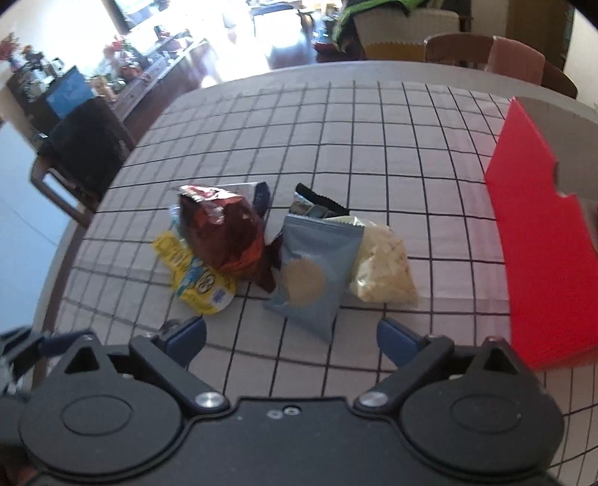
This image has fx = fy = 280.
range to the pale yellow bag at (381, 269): 17.6 cm.
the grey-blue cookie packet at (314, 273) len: 8.3 cm.
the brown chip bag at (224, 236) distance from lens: 18.3 cm.
